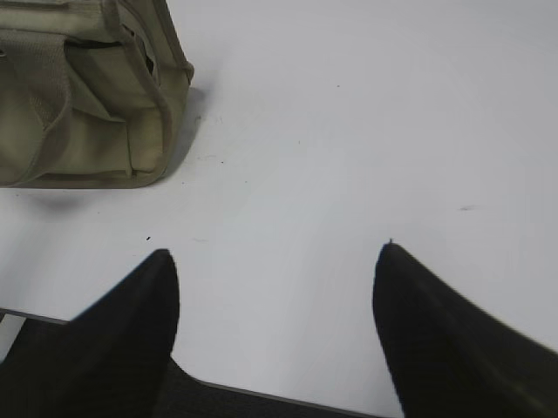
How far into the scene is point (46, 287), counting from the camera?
36.0 cm
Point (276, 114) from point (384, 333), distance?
37.6 cm
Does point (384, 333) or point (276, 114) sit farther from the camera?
point (276, 114)
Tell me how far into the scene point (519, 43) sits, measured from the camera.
51.1 cm
